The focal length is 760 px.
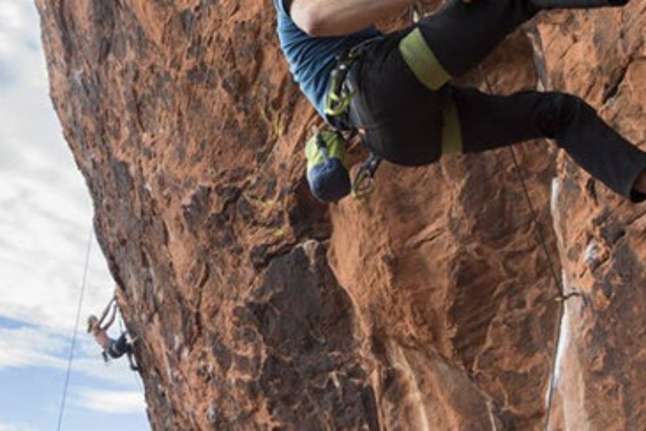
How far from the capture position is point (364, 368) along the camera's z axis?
778cm

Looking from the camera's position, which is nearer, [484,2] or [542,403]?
[484,2]

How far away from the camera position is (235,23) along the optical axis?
792 cm

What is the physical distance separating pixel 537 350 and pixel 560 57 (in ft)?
7.49

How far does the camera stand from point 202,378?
9780 millimetres

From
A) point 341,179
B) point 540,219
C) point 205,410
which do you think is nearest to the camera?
point 341,179

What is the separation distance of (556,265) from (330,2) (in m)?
3.23

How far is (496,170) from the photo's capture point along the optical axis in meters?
6.45

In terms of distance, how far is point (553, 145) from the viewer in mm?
6100

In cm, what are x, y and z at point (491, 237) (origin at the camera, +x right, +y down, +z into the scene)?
(131, 18, 645)

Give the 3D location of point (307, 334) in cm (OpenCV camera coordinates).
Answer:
(-18, 126, 811)

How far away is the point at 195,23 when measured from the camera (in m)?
8.41

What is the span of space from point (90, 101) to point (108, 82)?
1.29 metres

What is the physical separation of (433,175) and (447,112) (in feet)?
6.76

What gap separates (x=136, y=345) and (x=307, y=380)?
742 centimetres

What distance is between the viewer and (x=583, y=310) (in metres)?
5.59

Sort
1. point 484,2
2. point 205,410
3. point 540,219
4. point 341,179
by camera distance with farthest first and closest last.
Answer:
point 205,410 > point 540,219 > point 341,179 > point 484,2

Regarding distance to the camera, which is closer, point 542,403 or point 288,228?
point 542,403

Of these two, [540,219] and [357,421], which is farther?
[357,421]

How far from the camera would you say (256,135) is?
820cm

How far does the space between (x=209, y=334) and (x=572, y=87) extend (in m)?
5.48

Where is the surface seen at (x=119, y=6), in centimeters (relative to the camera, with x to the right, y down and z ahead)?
(-272, -280, 997)

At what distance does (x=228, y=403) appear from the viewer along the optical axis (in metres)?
9.25
